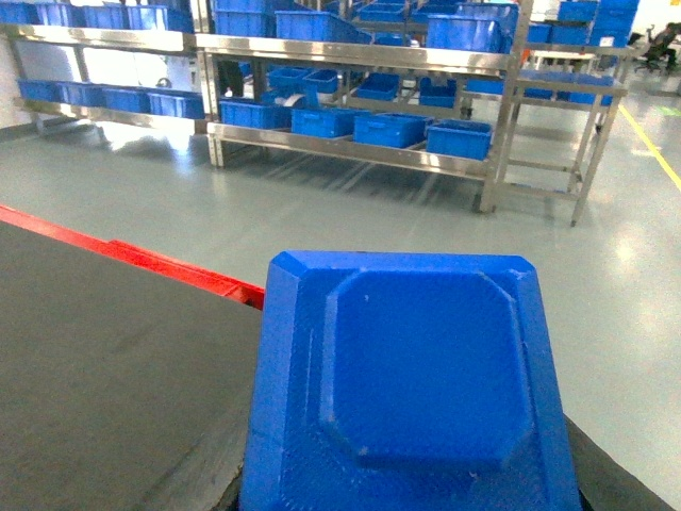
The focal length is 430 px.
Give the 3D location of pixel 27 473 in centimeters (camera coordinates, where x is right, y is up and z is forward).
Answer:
(-21.7, -14.0, 28.8)

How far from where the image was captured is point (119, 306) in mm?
455

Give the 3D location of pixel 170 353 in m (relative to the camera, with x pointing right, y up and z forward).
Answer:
(-0.165, -0.082, 0.397)

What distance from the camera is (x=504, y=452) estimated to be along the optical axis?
0.060 metres

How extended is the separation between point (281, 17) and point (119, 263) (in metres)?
2.433

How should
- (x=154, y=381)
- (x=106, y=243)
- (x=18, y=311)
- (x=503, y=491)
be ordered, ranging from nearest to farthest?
(x=503, y=491) < (x=154, y=381) < (x=18, y=311) < (x=106, y=243)

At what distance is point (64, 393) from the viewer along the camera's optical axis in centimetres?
34.9

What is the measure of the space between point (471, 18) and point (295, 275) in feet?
8.184

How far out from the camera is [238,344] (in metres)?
0.412

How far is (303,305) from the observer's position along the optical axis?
0.066 m

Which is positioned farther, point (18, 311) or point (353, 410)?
point (18, 311)

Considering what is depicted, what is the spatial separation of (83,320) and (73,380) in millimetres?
88

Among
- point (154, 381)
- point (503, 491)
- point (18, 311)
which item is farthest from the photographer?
point (18, 311)

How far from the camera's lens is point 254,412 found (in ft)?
0.210

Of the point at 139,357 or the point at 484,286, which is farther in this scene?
the point at 139,357

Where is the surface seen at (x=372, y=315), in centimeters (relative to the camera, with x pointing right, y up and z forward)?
(0.3, -0.8, 6.6)

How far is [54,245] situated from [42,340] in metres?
0.208

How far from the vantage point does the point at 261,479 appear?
59 millimetres

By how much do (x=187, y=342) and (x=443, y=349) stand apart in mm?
389

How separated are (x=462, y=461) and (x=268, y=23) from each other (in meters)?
2.972

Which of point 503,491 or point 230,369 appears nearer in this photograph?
point 503,491

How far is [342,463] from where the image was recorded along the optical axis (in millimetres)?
60

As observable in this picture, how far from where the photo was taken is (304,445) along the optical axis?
0.060 metres
